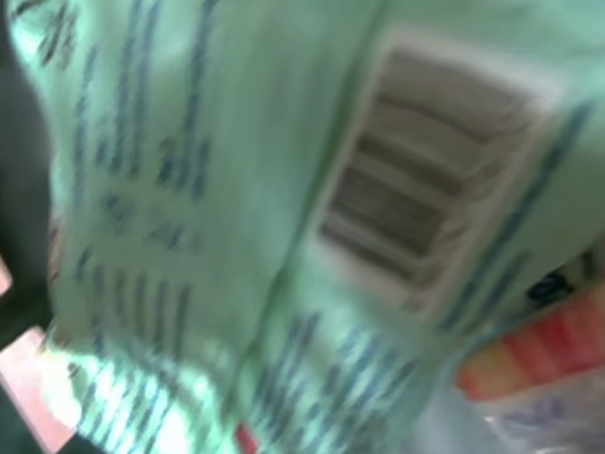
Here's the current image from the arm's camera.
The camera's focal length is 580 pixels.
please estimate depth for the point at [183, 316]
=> ~8.2 centimetres
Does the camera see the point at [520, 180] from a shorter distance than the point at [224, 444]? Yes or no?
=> yes
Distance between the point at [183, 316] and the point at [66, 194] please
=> ~2.3 centimetres
